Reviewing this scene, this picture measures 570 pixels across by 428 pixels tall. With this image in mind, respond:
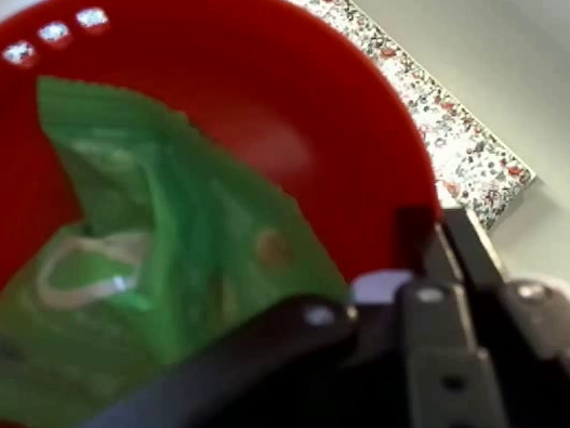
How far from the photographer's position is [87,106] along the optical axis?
182 millimetres

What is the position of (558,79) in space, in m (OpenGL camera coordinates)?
(0.817, 0.402, -2.339)

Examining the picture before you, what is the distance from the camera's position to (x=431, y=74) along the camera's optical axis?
2308 mm

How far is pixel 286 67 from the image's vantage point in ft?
0.618

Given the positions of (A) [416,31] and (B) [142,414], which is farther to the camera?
(A) [416,31]

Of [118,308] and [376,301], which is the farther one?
[118,308]

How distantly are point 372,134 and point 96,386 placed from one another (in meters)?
0.082

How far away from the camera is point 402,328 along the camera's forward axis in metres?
0.117

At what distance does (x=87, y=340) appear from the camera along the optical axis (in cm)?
16.6

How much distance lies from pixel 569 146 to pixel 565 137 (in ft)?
0.104

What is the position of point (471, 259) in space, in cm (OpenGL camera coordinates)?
(3.4, -0.8, -14.4)

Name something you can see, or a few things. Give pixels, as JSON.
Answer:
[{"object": "green packet", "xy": [174, 262]}]

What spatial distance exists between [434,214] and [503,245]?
2098 millimetres

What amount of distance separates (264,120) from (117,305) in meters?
0.060

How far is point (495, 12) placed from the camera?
7.861ft

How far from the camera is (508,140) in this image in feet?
7.460

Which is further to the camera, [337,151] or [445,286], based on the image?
[337,151]

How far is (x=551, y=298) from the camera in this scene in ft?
0.414
